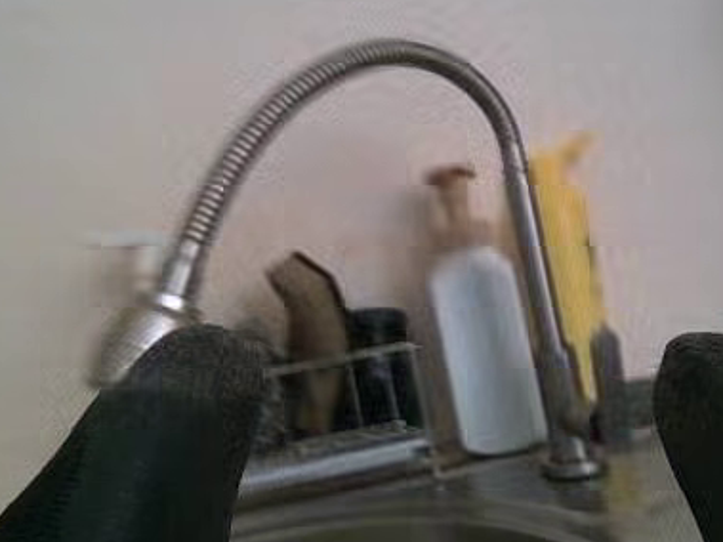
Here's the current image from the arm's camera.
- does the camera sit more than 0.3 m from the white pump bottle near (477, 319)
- yes
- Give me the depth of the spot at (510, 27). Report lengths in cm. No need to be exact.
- 56 cm.
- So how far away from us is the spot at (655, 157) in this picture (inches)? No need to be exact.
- The spot at (655, 157) sits about 22 in away.
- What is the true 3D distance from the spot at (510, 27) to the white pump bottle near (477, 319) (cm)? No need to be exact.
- roughly 22 cm
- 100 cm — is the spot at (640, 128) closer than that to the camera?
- yes
